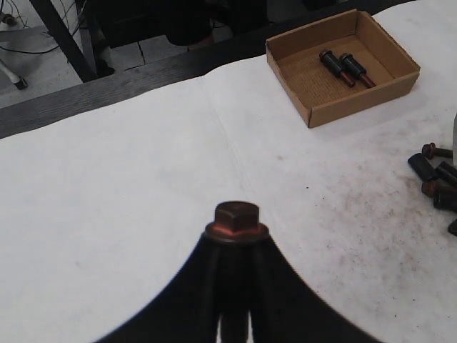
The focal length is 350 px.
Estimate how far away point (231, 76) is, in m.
0.544
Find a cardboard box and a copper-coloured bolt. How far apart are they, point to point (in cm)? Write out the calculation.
Cardboard box: pixel (361, 96), depth ≈ 45.2 cm
Copper-coloured bolt: pixel (237, 216), depth ≈ 10.6 cm
Offset in the image plane ≈ 19.1 cm
Depth offset = 45.2 − 10.6 = 34.6 cm
Straight-line distance = √(offset in the image plane² + depth offset²) = √(19.1² + 34.6²) = 39.5 cm
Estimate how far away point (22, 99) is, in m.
1.587
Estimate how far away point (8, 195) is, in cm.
47.0
